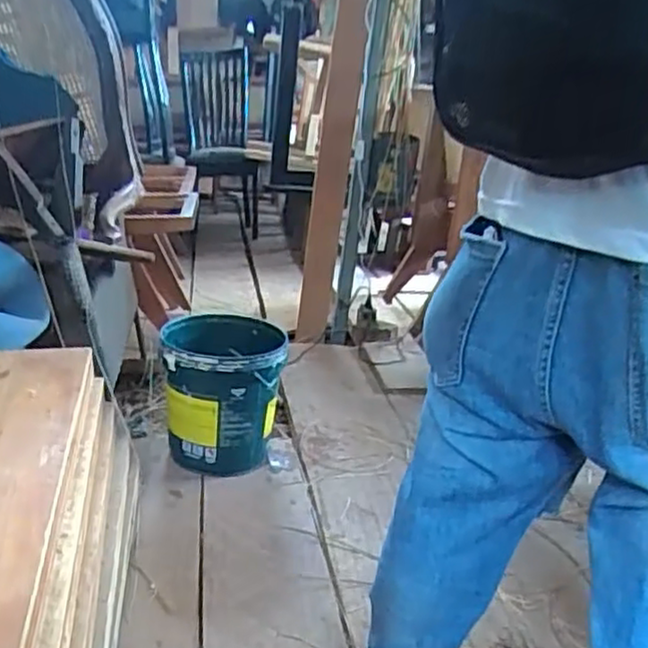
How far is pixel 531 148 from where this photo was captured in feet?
2.06

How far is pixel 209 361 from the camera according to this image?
154.7 cm

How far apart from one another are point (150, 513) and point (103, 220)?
66.7cm

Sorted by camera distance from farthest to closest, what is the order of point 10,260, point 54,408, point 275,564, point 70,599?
point 10,260
point 275,564
point 54,408
point 70,599

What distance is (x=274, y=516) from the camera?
1.54 meters

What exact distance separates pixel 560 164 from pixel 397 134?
6.598 feet

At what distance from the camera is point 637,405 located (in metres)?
0.64

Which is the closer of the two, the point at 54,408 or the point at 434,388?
the point at 434,388

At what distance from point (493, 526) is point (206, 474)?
3.183 feet

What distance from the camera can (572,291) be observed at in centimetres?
68.0

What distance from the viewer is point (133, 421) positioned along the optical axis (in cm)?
192.7

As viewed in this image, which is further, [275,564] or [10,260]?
[10,260]

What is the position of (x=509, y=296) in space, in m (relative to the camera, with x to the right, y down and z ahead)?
(0.169, -0.018, 0.714)

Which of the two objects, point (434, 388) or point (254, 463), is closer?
point (434, 388)

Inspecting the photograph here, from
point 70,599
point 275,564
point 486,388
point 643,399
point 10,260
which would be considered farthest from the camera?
point 10,260

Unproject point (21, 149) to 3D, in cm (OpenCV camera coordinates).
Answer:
(-71.4, -39.9, 165.1)

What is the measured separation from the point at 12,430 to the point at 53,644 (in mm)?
471

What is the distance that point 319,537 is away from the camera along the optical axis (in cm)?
148.0

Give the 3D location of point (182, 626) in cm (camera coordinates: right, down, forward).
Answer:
(-24.8, 53.3, 113.8)

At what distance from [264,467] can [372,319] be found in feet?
3.37

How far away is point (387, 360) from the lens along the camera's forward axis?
2.48 m

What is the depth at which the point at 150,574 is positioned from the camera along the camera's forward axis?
4.269 feet

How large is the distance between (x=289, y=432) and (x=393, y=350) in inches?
24.33
